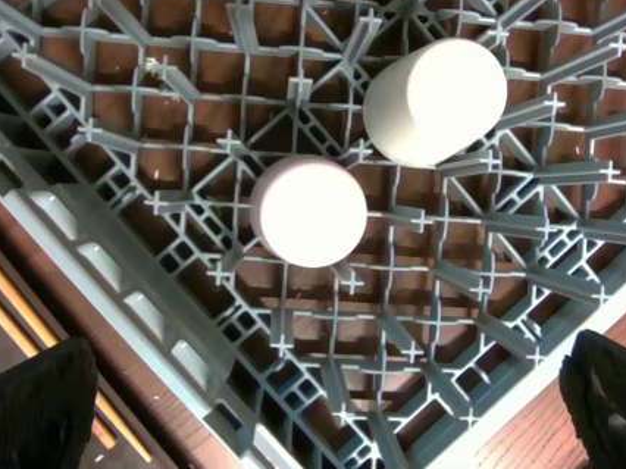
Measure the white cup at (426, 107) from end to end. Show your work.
Real size ≈ 9.1 cm
Endpoints: (370, 139), (500, 65)
Size in the image = √((500 - 370)² + (139 - 65)²) = 150 px
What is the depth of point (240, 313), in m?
0.348
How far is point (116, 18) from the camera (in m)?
0.313
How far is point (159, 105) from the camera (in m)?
0.346
